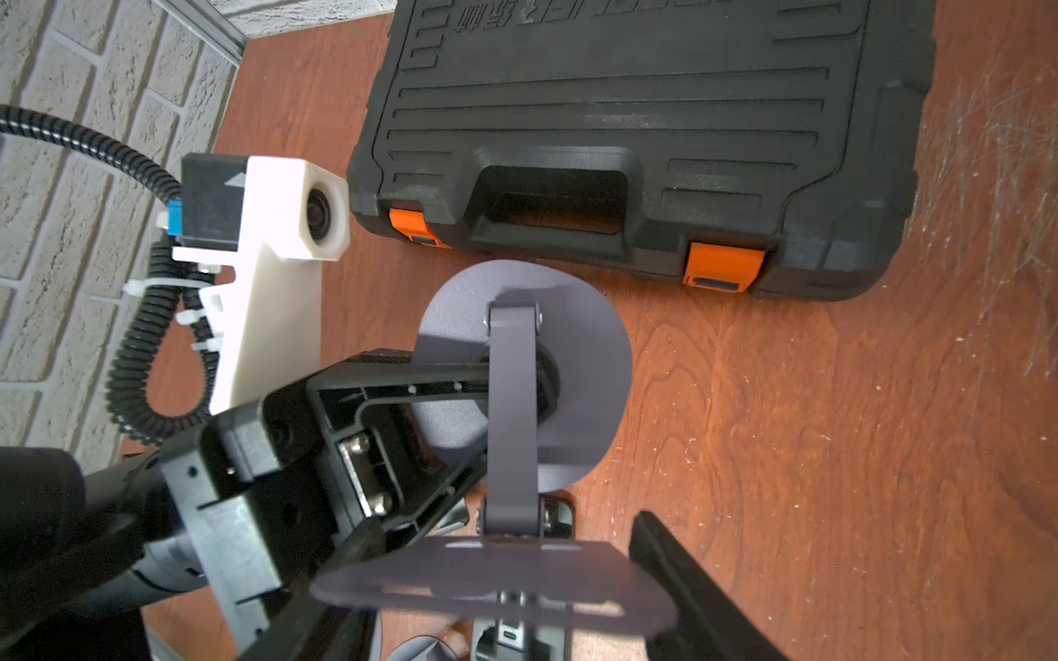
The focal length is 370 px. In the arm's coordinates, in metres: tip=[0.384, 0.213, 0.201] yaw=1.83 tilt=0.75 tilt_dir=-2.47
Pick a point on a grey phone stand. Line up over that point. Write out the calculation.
Grey phone stand: at (525, 353)
Spot straight below the gripper: (524, 526)
Error right in the image ≈ 0.000 m
Error up in the image ≈ 0.046 m
Image right, in the arm's axes = (cos(yaw), sin(yaw)) = (cos(1.83), sin(1.83)) = (-0.256, 0.967)
Image up, in the arm's axes = (-sin(yaw), cos(yaw)) = (-0.967, -0.256)
Move = error right * image right + error up * image up = 0.000 * (-0.256, 0.967) + 0.046 * (-0.967, -0.256) = (-0.044, -0.012) m
Goal = tip + move = (0.384, 0.213) + (-0.044, -0.012) = (0.340, 0.201) m
Distance to move = sqrt((-0.044)^2 + (-0.012)^2) = 0.046 m
Lined up already (within 0.02 m)? 0.046 >= 0.02, so no
